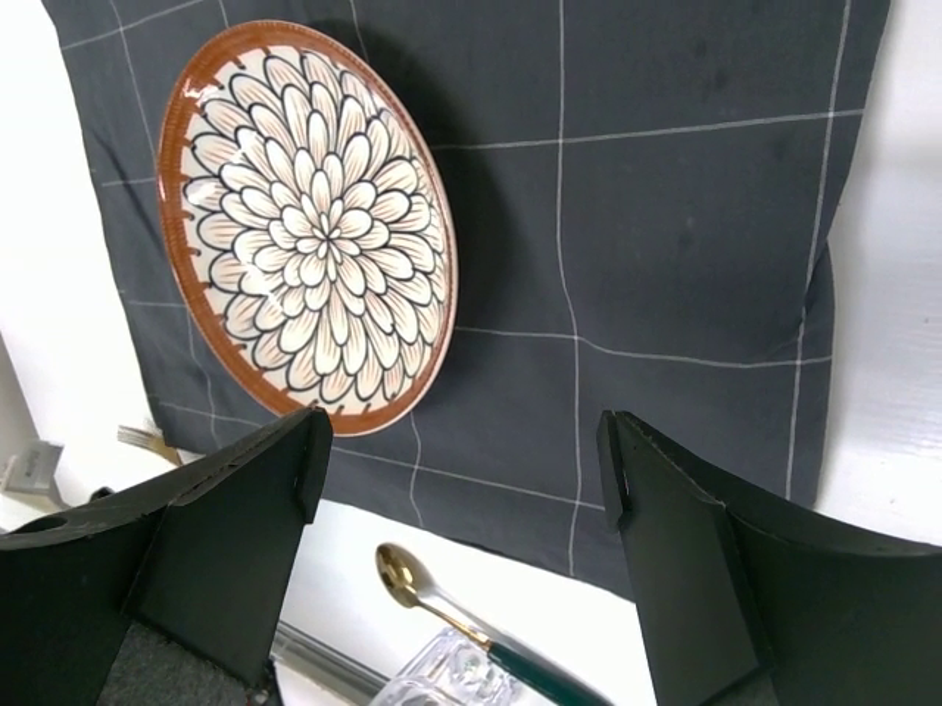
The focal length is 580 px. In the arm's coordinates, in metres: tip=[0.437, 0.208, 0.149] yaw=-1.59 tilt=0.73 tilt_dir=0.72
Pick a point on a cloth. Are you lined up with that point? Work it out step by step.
Cloth: at (642, 155)
Where the gripper would land, going straight down: (618, 310)
Gap right in the image: about 0.005 m
Gap up in the image: about 0.063 m
Image right, in the arm's axes = (cos(yaw), sin(yaw)) = (cos(-1.59), sin(-1.59)) = (-0.019, -1.000)
Image up, in the arm's axes = (-sin(yaw), cos(yaw)) = (1.000, -0.019)
Move = gap right * image right + gap up * image up = 0.005 * (-0.019, -1.000) + 0.063 * (1.000, -0.019) = (0.063, -0.006) m
Target = tip + move = (0.437, 0.208) + (0.063, -0.006) = (0.500, 0.202) m
Distance to move = sqrt(0.063^2 + (-0.006)^2) = 0.063 m
Lined up (within 0.02 m)? 0.063 >= 0.02, so no
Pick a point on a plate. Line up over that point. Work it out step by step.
Plate: at (305, 216)
Where the gripper would land, going straight down: (618, 310)
Gap right in the image: about -0.177 m
Gap up in the image: about 0.028 m
Image right, in the arm's axes = (cos(yaw), sin(yaw)) = (cos(-1.59), sin(-1.59)) = (-0.019, -1.000)
Image up, in the arm's axes = (-sin(yaw), cos(yaw)) = (1.000, -0.019)
Move = gap right * image right + gap up * image up = -0.177 * (-0.019, -1.000) + 0.028 * (1.000, -0.019) = (0.031, 0.176) m
Target = tip + move = (0.437, 0.208) + (0.031, 0.176) = (0.468, 0.384) m
Distance to move = sqrt(0.031^2 + 0.176^2) = 0.179 m
Already lined up (within 0.02 m)? 0.179 >= 0.02, so no
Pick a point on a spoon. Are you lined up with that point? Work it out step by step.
Spoon: at (406, 580)
Where the gripper would land, going straight down: (618, 310)
Gap right in the image: about -0.132 m
Gap up in the image: about -0.212 m
Image right, in the arm's axes = (cos(yaw), sin(yaw)) = (cos(-1.59), sin(-1.59)) = (-0.019, -1.000)
Image up, in the arm's axes = (-sin(yaw), cos(yaw)) = (1.000, -0.019)
Move = gap right * image right + gap up * image up = -0.132 * (-0.019, -1.000) + (-0.212) * (1.000, -0.019) = (-0.209, 0.136) m
Target = tip + move = (0.437, 0.208) + (-0.209, 0.136) = (0.228, 0.344) m
Distance to move = sqrt((-0.209)^2 + 0.136^2) = 0.249 m
Lined up (within 0.02 m)? 0.249 >= 0.02, so no
